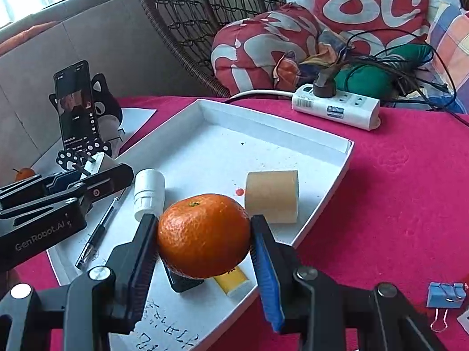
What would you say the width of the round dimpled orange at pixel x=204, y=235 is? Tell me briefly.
Probably around 0.037 m.
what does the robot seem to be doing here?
it seems to be picking up or placing an orange fruit over a white tray.
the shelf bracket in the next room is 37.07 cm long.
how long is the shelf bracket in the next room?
the shelf bracket is 37.07 cm long.
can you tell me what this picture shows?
a black gripper holds an orange fruit above a white tray with a few small items in it, on a bright pink cloth with a power strip and cables behind.
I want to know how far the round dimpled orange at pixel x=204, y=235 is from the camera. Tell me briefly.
Close to 0.099 m.
